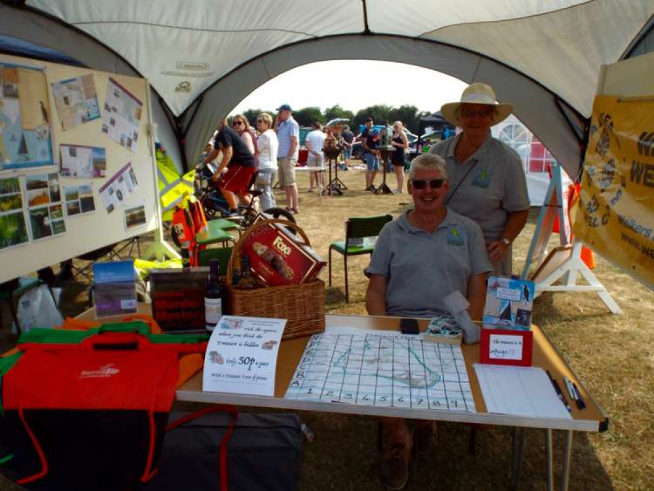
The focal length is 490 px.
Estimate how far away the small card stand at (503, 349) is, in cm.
155.5
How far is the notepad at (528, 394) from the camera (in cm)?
141.5
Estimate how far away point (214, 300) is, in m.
1.658
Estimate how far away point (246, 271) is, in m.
1.708
